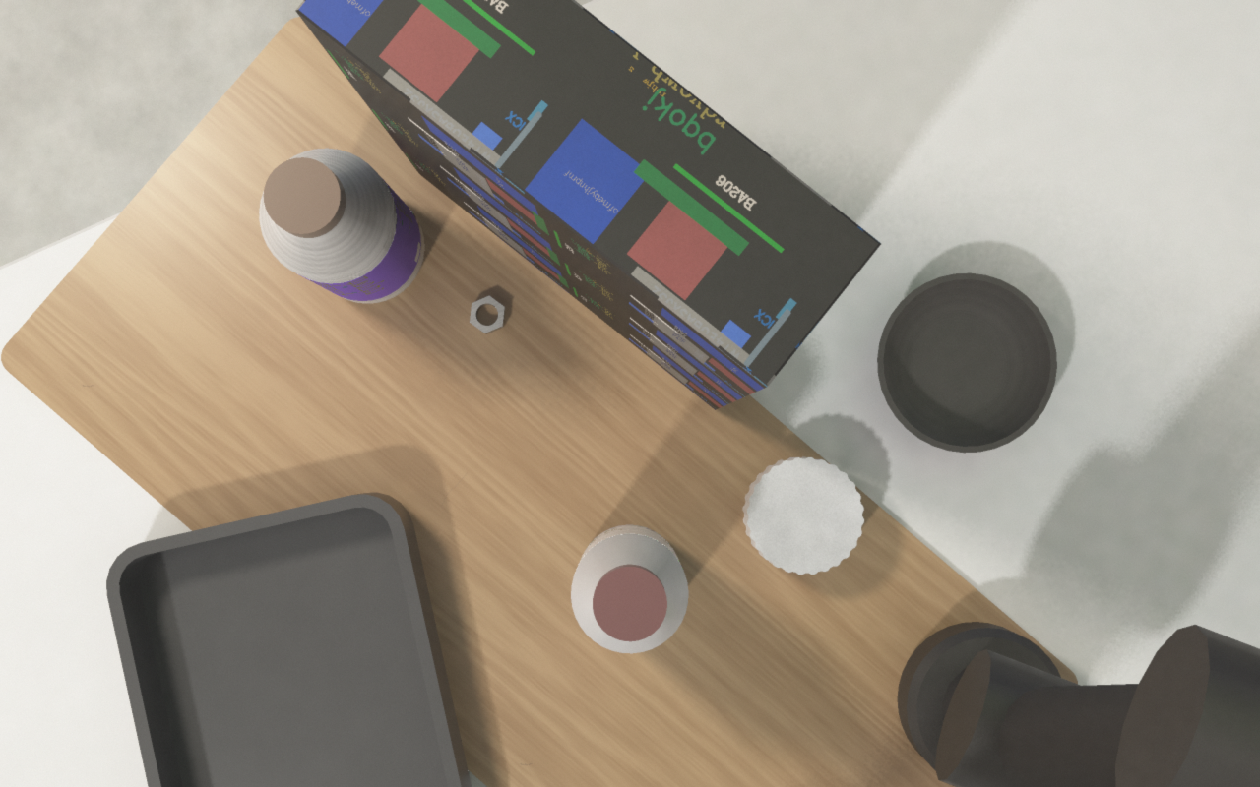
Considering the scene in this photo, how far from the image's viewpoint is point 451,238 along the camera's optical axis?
81.7 centimetres

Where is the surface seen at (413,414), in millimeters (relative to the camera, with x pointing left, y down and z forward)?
(105, 10, 814)

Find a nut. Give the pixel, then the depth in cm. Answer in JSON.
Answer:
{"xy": [482, 303], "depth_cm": 80.7}

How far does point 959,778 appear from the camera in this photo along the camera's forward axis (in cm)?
67.5

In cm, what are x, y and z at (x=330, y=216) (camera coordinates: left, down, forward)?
(11.7, -6.9, 65.1)

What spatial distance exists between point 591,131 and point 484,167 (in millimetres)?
40

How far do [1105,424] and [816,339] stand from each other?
0.484 ft

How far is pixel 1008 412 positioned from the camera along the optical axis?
0.81 meters

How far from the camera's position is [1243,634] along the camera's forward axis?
0.81 m

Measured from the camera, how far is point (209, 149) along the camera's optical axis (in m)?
0.82

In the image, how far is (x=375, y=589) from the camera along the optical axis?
80.8 cm

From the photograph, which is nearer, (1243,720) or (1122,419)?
(1243,720)

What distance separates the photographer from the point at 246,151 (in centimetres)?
81.8

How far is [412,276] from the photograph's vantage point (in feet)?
2.65

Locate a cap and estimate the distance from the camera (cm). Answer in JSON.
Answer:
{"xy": [803, 514], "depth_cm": 78.4}

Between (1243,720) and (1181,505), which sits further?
(1181,505)

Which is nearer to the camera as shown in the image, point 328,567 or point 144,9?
point 328,567

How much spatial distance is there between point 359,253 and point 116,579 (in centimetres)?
21.0

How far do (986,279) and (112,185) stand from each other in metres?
1.08
